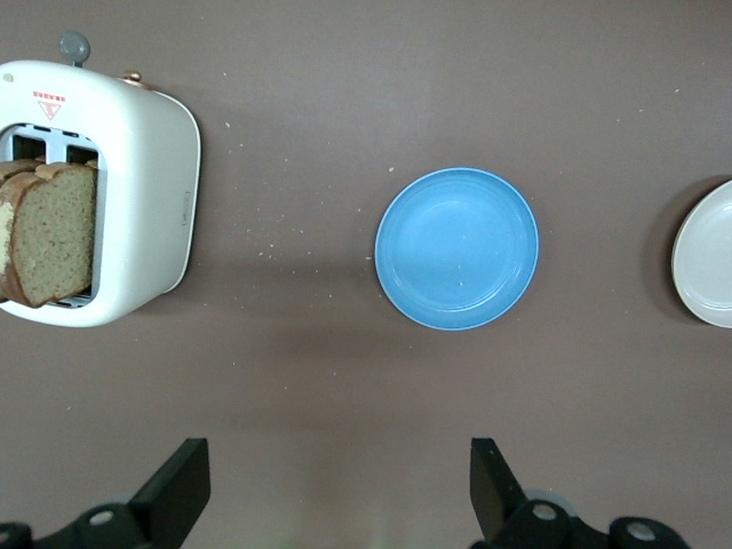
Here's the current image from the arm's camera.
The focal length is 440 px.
### If the camera pans right, does the toaster leave the frame earlier or later than whatever is at the centre right now?
earlier

### Would a small rightward shift of the gripper, as seen by the wrist camera, take it toward or away from the toaster?
away from

